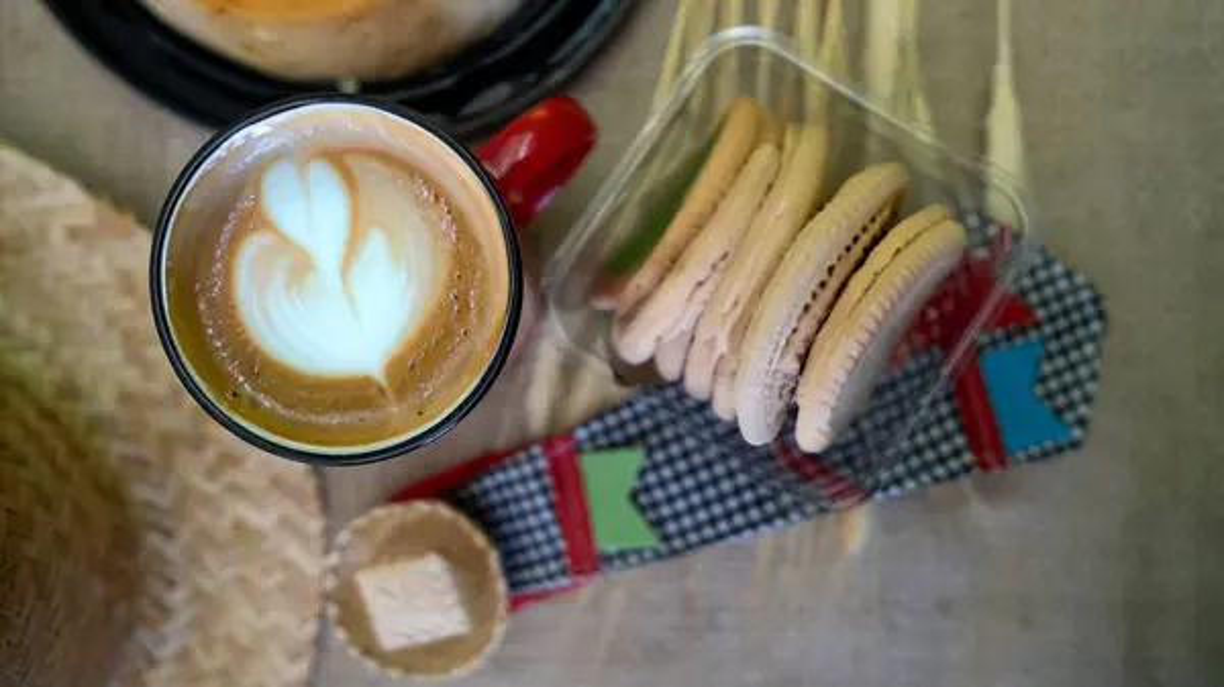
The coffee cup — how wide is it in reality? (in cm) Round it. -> 8 centimeters
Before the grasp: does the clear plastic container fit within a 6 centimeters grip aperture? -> no
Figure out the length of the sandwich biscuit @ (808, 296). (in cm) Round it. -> 7 centimeters
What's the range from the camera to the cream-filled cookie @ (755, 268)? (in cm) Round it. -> 40 centimeters
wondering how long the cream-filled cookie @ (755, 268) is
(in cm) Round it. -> 7 centimeters
